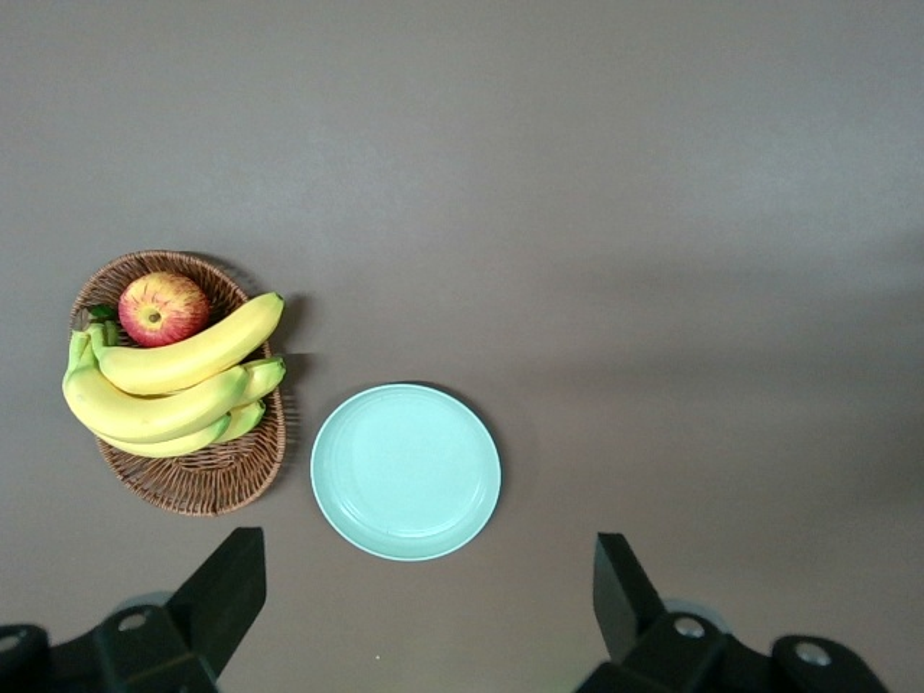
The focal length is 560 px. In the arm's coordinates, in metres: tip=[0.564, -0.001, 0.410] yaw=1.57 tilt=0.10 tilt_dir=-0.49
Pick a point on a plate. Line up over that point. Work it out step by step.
Plate: pixel (406, 472)
Where the gripper would land: (474, 343)
Gap right in the image ≈ -0.077 m
Gap up in the image ≈ -0.140 m
Image right, in the arm's axes = (cos(yaw), sin(yaw)) = (cos(1.57), sin(1.57)) = (0.001, 1.000)
Image up, in the arm's axes = (-sin(yaw), cos(yaw)) = (-1.000, 0.001)
Move = gap right × image right + gap up × image up = -0.077 × (0.001, 1.000) + (-0.140) × (-1.000, 0.001) = (0.140, -0.077) m
Goal = tip + move = (0.564, -0.001) + (0.140, -0.077) = (0.704, -0.078) m
Distance to move = √(0.140² + (-0.077)²) = 0.160 m
Lined up already (within 0.02 m)? 0.160 ≥ 0.02, so no
